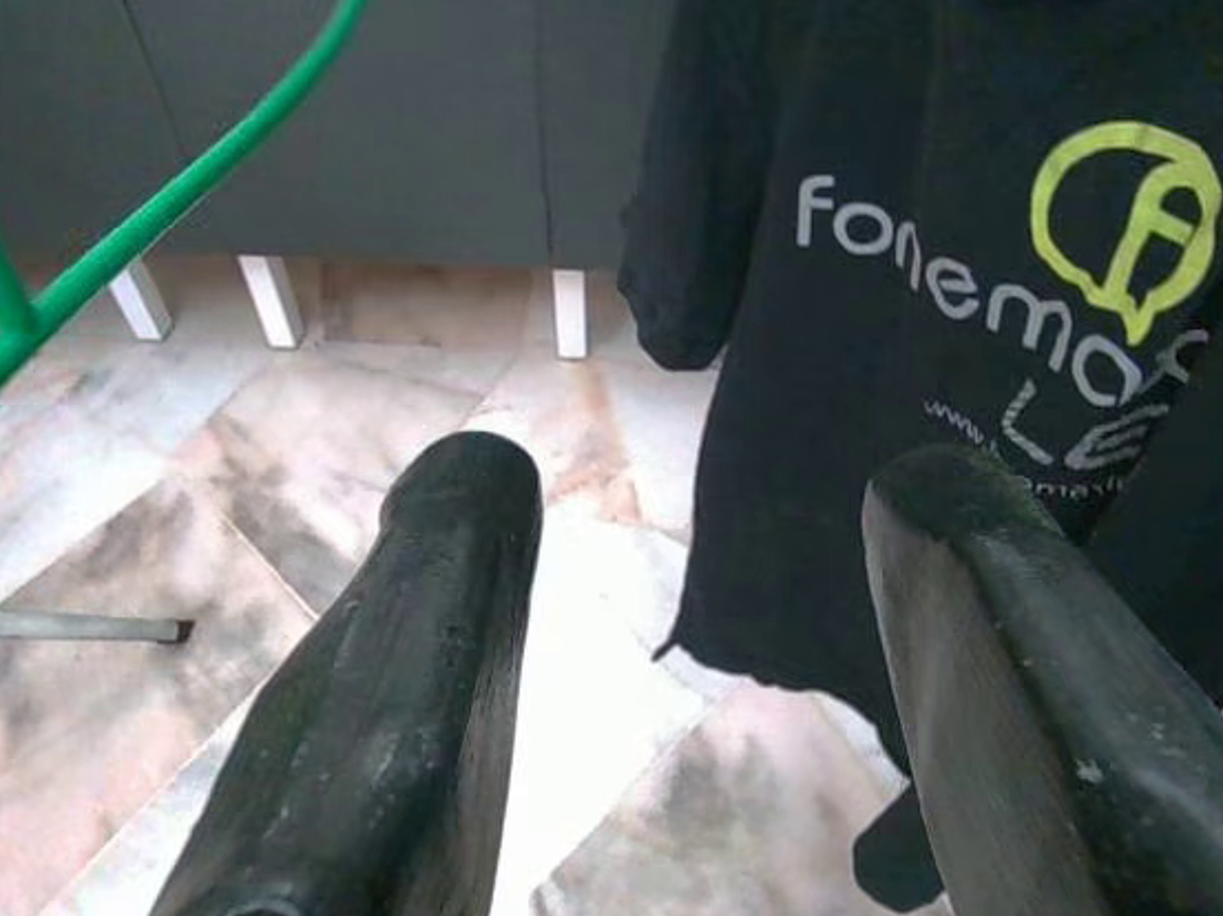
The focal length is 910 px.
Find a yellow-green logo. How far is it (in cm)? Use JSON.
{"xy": [1188, 169], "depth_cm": 28.7}
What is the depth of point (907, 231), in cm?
39.6
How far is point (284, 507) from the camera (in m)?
1.074
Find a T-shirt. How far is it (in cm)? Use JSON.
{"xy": [991, 184], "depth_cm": 34.2}
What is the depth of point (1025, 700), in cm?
6.5
